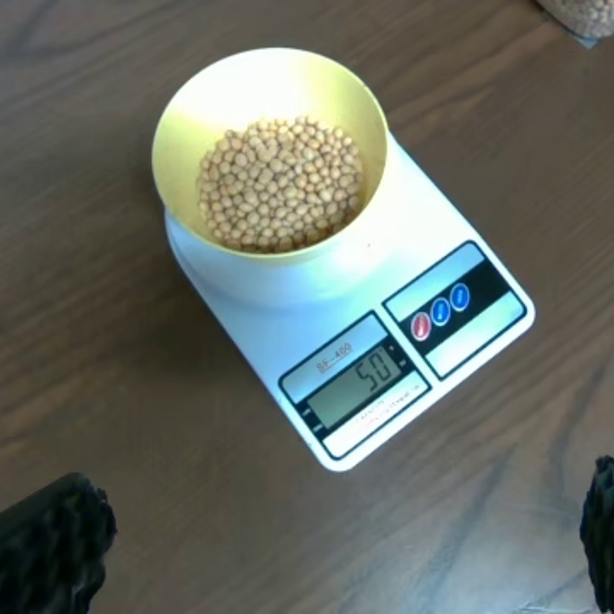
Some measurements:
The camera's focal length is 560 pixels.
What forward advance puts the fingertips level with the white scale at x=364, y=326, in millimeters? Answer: 206 mm
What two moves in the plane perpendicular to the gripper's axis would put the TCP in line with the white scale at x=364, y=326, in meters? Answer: Right 0.010 m and down 0.075 m
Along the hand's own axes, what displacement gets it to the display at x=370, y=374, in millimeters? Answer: Right 14 mm, down 97 mm and forward 190 mm
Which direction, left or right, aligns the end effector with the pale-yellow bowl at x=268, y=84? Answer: Left
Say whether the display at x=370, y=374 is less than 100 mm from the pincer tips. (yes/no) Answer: No
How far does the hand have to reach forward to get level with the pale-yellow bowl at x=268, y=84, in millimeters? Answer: 259 mm
